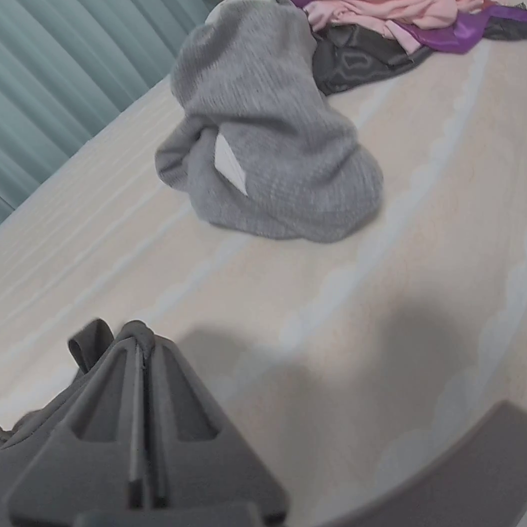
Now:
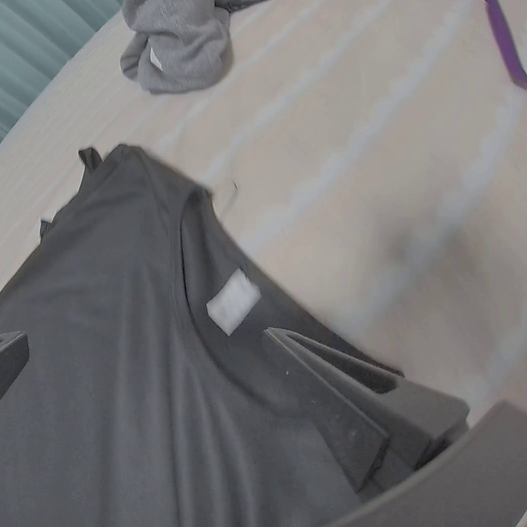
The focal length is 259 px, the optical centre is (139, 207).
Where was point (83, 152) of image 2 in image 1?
[76, 340]
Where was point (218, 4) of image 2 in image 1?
[312, 81]
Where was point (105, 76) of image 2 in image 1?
[129, 170]
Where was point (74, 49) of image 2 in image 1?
[98, 129]
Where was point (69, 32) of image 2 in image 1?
[95, 112]
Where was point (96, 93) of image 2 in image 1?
[115, 194]
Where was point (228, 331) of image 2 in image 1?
out of view
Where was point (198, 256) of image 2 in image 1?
out of view
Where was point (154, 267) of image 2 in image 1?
out of view
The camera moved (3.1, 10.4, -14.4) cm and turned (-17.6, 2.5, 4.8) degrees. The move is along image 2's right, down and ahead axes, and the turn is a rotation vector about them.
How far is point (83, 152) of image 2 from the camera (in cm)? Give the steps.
Same point in image 1: (76, 340)
Lens distortion: too large to triangulate
Depth: about 30.6 cm
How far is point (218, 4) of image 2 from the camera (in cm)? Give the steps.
Same point in image 1: (312, 81)
Lens distortion: too large to triangulate
Depth: about 31.1 cm
